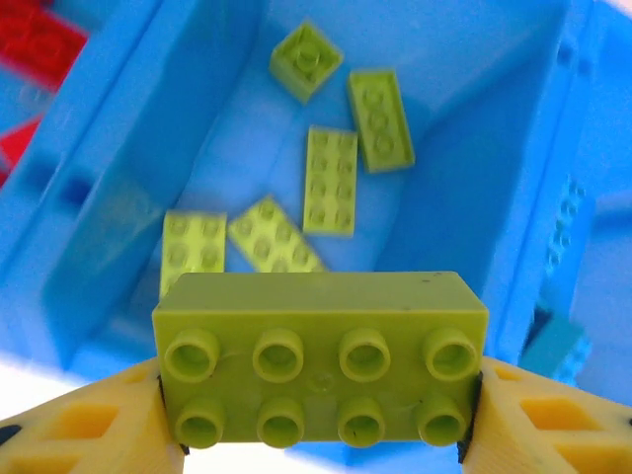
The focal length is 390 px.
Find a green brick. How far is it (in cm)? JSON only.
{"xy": [277, 359], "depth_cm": 7.5}
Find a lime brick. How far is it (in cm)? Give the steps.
Pixel: (306, 58)
Edge pixels: (282, 83), (326, 39)
Apparent size = √((326 - 282)² + (83 - 39)²) = 62 px
Actual size ≈ 3.6 cm
Depth = focal length × actual size / apparent size = 390 × 3.6 / 62 = 22.6 cm
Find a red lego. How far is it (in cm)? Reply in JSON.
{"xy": [40, 44], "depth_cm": 19.5}
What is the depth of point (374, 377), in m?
0.07
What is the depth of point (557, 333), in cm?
23.2
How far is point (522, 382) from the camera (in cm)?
7.7
